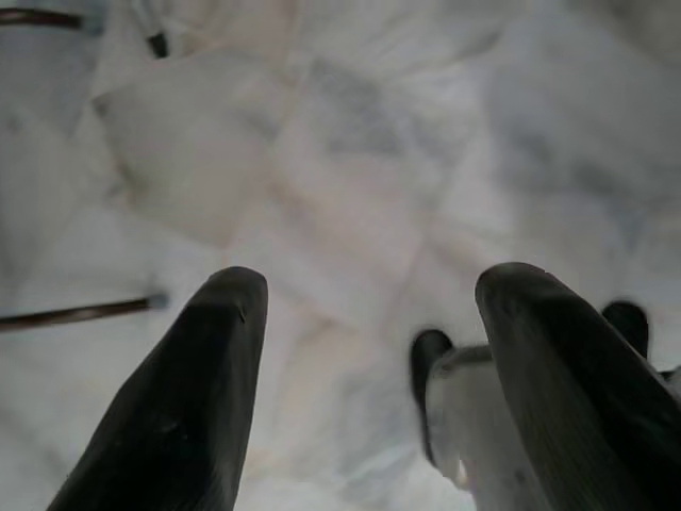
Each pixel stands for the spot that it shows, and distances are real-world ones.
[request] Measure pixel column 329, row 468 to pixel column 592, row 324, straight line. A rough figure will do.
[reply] Estimated: 0.65m.
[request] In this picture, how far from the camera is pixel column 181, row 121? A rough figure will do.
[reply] Somewhere near 0.75m.
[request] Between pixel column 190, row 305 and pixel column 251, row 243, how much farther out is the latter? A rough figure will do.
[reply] Roughly 0.58m.
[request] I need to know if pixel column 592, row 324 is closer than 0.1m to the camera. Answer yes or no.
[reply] Yes
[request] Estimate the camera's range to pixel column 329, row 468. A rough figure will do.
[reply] Its depth is about 0.64m.
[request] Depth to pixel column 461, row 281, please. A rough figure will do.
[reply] Around 0.62m.
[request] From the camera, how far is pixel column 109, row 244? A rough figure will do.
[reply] Around 0.79m.
